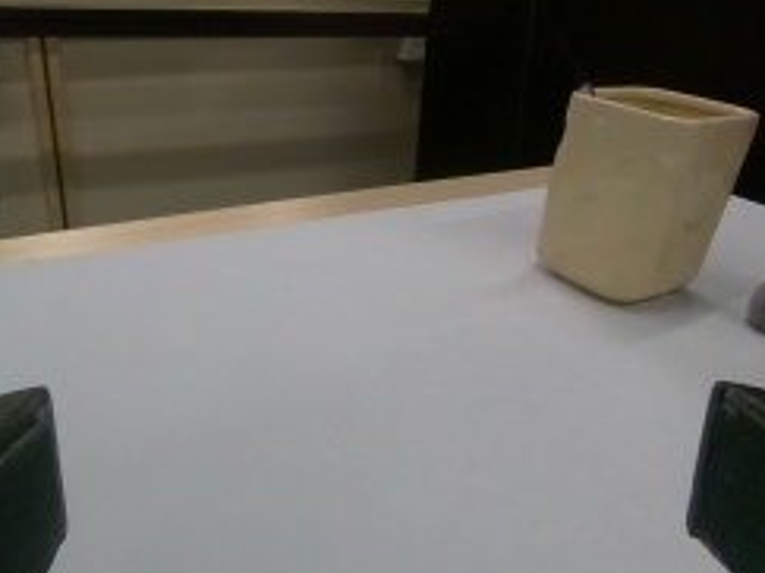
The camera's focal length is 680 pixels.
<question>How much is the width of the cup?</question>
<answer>9.6 centimetres</answer>
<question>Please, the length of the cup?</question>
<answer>13.6 centimetres.</answer>
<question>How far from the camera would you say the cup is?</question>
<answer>That's 35.3 centimetres.</answer>
